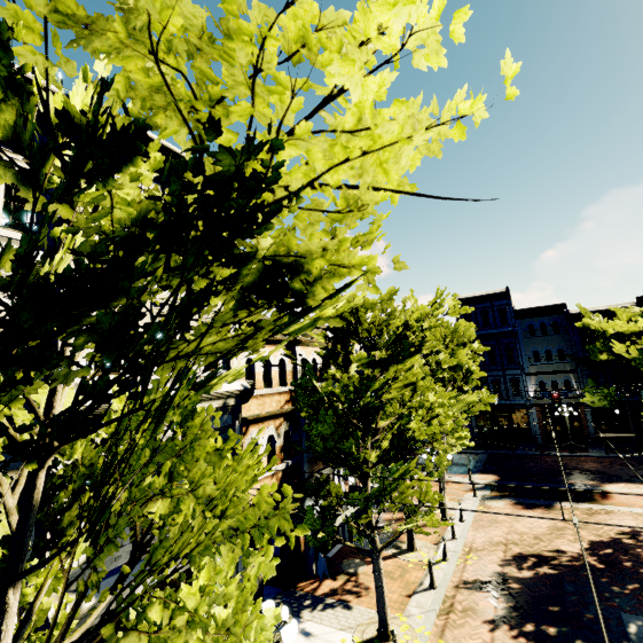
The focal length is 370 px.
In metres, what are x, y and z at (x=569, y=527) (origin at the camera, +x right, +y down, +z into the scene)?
(11.18, 9.28, 17.15)

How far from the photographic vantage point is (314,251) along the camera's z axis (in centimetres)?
323

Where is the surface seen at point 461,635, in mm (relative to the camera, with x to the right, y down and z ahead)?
(4007, 8982, 11019)

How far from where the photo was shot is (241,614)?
4.56 m

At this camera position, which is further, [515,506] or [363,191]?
[515,506]

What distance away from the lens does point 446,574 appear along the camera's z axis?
1387 centimetres

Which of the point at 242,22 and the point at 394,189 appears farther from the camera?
the point at 394,189

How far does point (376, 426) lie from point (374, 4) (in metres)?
11.1

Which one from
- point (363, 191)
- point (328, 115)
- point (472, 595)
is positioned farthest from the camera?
point (472, 595)

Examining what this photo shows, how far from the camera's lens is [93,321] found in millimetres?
2691

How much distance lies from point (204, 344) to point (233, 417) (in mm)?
7904

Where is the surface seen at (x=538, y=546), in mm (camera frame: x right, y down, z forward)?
(8960, 9259, 15735)

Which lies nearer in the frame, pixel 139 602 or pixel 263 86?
pixel 263 86

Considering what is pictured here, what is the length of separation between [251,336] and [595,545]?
19.0m

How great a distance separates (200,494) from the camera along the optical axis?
4540mm

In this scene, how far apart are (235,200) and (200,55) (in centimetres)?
83

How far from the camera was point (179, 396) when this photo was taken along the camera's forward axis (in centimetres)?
235

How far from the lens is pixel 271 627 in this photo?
5.55 meters

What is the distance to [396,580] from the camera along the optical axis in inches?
545

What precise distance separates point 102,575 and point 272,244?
4.31 m

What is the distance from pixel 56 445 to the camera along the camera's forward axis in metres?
3.55

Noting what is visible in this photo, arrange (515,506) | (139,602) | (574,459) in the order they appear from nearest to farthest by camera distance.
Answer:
(139,602) → (515,506) → (574,459)

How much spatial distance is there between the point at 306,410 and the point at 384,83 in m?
9.25
